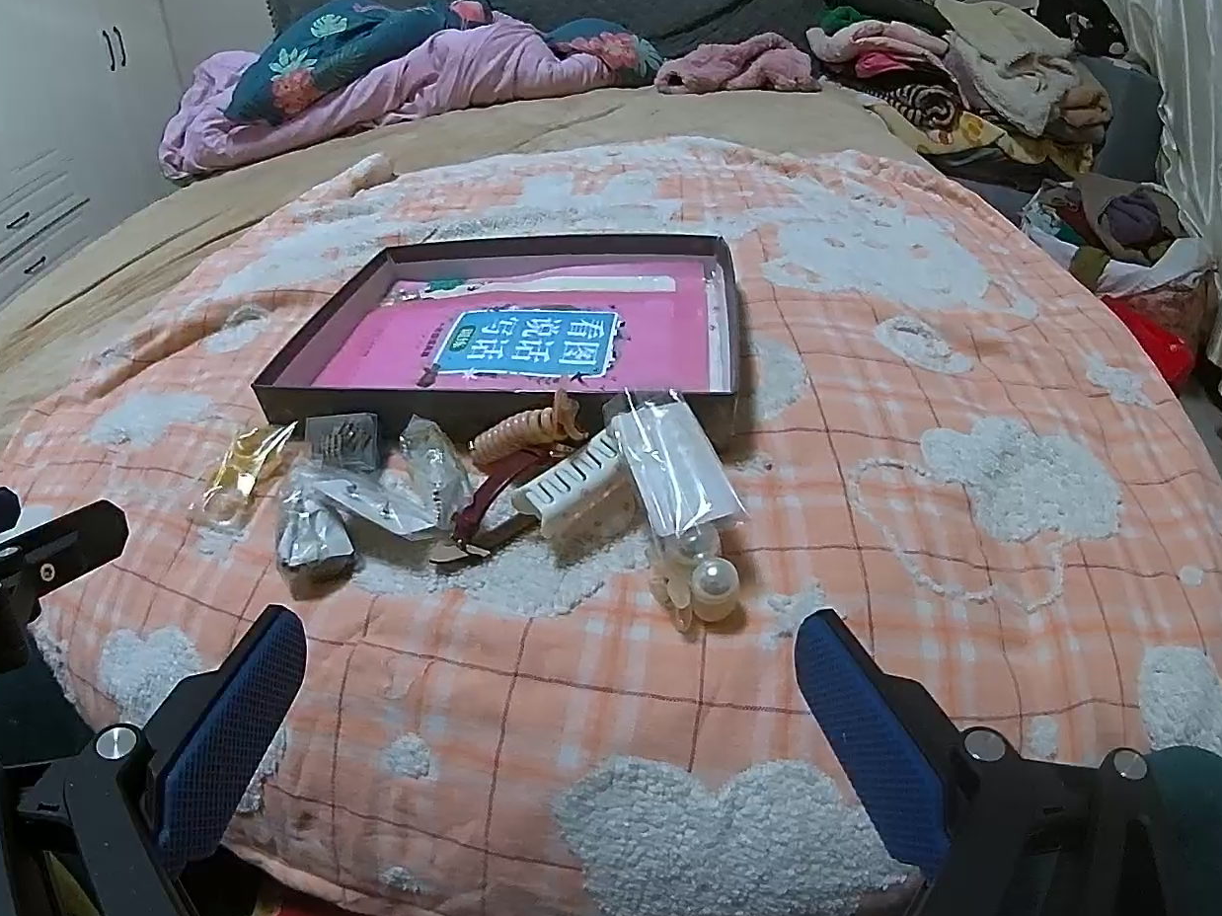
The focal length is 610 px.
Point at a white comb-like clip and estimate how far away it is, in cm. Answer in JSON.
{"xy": [585, 473], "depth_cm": 29.0}
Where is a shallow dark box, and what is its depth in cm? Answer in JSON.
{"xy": [278, 389], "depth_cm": 35.9}
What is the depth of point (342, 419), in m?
0.344
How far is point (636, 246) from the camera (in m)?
0.485
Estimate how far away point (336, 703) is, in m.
0.245
